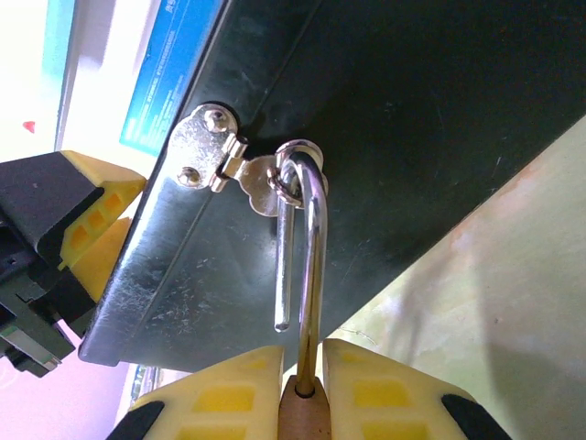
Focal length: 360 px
Prompt: Along the viewing direction, how far away is the starry box at (x=385, y=137), in cm?
Response: 8 cm from the camera.

Prompt: Please compare point (x=406, y=402) and point (x=184, y=264) and say which is nearer to the camera.
Response: Point (x=406, y=402), it seems.

Prompt: Compared with point (x=16, y=101), is the padlock at (x=305, y=403) closer to the camera? Return a boolean.
Response: True

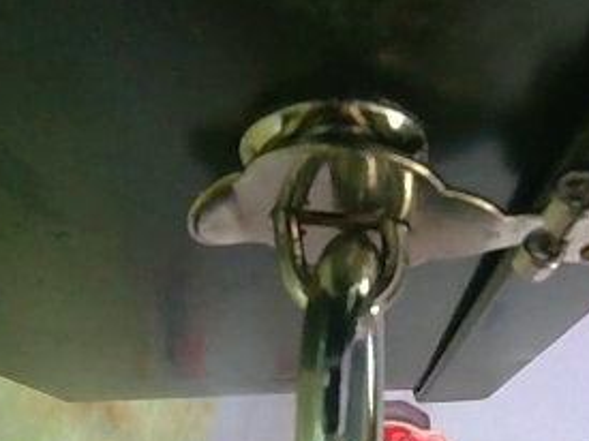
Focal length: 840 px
Prompt: Along the viewing direction, how far away is point (x=506, y=429), in cm?
Response: 65 cm from the camera.

Prompt: Please compare point (x=318, y=315) and point (x=112, y=405) and say which is nearer to the camera.
Response: Point (x=318, y=315), it seems.

Prompt: Compared with point (x=390, y=424), is point (x=5, y=390) closer to the camera? Return a boolean.
Response: True

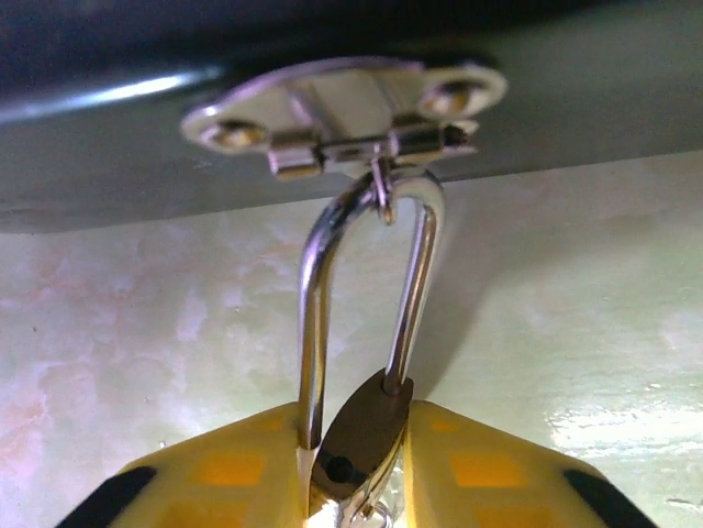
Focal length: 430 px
Prompt: Along the viewing direction, how far away is the hasp at (x=341, y=106), in cm?
Response: 5 cm from the camera.

Prompt: Please compare the padlock at (x=363, y=440) and point (x=268, y=381) and say which is nearer to the camera.
Response: The padlock at (x=363, y=440), it seems.

Prompt: Compared with point (x=285, y=218), is point (x=590, y=469) closer to the camera? Return a boolean.
Response: True

